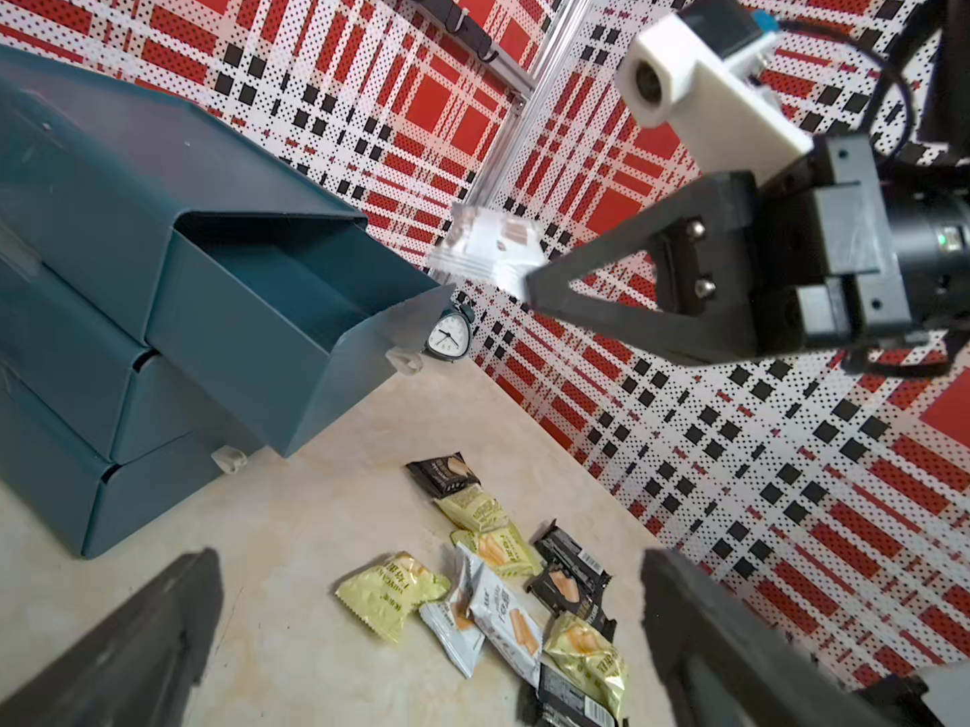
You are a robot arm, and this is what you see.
How much do the fingers need to go left or right to get in line with the small pale yellow packet at (386,590)? Roughly is fine.
Left by 1in

As viewed from the wrist camera, by how much is the white packet at (503,618) above or below the gripper's line? Roughly is fine.
Down by 11in

Is the gap between the fingertips and the black packet at (444,475) smaller than 7in? True or false?
False

Is the white packet at (503,618) sitting left or right of the fingertips?
Right

Per the end effector's camera, does it need to go up or down to point at the small pale yellow packet at (386,590)?
Down

